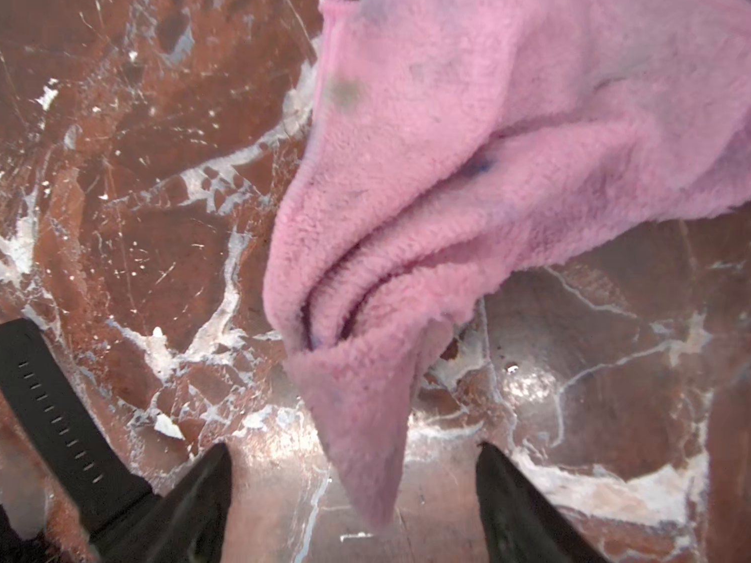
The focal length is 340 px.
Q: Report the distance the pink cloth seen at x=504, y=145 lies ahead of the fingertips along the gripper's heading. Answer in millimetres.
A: That'd be 40 millimetres.
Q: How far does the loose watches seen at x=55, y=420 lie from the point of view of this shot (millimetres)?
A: Roughly 156 millimetres from the viewpoint.
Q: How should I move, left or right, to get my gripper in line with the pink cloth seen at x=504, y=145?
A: Looks like right.
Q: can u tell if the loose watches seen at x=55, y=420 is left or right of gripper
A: left
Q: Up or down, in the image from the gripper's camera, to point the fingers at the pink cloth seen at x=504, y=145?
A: Head up to aim at the pink cloth seen at x=504, y=145.
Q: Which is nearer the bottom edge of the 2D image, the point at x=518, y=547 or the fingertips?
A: The point at x=518, y=547 is closer to the bottom edge than the fingertips.
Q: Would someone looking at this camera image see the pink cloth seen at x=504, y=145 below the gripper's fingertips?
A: No.
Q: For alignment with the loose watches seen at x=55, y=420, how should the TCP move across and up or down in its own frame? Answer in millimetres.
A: Aligning the claw with the loose watches seen at x=55, y=420 in gripper coordinates takes 138 millimetres left and 42 millimetres down.
